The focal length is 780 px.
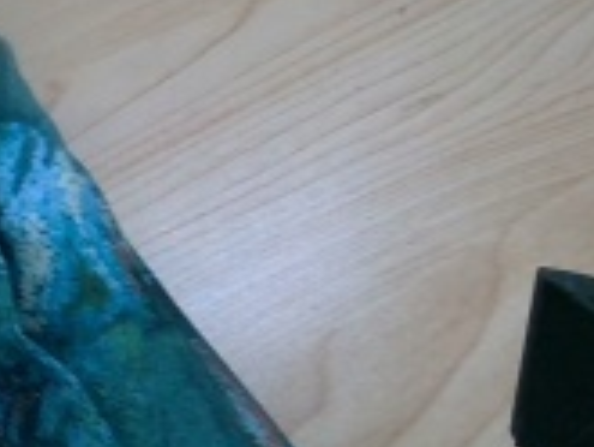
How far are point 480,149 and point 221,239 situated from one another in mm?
75

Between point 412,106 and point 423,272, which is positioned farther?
point 412,106

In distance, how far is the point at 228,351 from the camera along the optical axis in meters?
0.17

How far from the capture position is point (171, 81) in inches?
8.26

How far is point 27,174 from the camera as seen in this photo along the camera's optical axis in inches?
4.63

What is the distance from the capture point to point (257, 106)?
210 mm

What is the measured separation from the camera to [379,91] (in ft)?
0.73

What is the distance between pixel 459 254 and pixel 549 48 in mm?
80

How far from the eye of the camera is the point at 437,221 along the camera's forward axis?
0.659ft

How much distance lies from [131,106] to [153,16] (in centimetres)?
3.4

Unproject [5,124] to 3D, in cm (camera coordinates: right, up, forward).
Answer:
(-4.6, 1.6, 11.9)

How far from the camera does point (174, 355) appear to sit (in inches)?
4.68

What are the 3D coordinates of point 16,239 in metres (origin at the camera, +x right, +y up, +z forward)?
(-0.043, -0.002, 0.116)

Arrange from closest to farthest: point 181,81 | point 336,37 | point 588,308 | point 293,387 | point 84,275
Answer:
point 588,308 → point 84,275 → point 293,387 → point 181,81 → point 336,37

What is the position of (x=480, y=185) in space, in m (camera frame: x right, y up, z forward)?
(0.044, 0.009, 0.210)

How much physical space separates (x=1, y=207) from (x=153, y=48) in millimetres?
110

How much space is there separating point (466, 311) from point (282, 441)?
6.4 cm

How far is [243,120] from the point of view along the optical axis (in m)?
0.21

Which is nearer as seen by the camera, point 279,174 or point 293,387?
point 293,387

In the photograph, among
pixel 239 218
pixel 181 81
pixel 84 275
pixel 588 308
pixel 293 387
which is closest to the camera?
pixel 588 308

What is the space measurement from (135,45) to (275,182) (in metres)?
0.06

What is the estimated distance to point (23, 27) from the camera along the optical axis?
210mm

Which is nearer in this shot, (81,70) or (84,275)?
(84,275)
